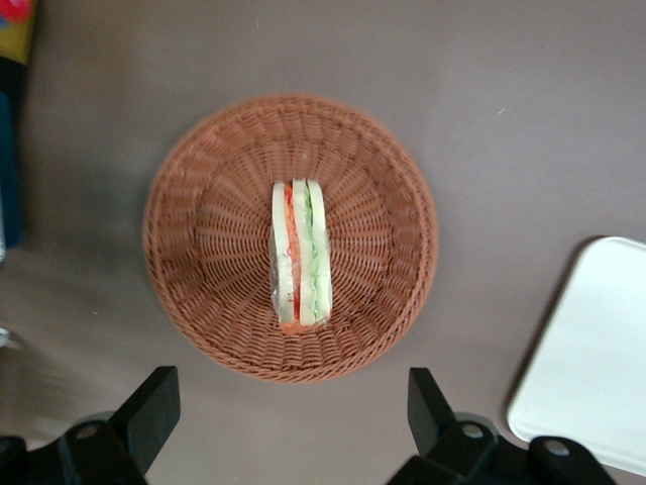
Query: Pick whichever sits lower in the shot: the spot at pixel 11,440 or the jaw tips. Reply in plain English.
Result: The spot at pixel 11,440 is lower in the shot.
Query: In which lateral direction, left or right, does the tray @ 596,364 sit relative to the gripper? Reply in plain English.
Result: Going by the photo, right.
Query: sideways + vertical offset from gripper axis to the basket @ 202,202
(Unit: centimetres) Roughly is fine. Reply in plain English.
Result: About 12cm left and 6cm up.
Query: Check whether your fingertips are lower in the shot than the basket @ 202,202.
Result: Yes.
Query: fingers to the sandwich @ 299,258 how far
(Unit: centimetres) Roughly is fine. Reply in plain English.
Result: Approximately 19cm.
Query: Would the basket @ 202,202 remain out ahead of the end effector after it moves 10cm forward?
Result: Yes.
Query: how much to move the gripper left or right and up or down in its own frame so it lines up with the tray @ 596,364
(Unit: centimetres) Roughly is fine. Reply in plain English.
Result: It's 33cm right and 13cm down in the gripper's frame.
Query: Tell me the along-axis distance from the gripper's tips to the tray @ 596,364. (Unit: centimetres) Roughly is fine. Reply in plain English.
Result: Close to 27cm.
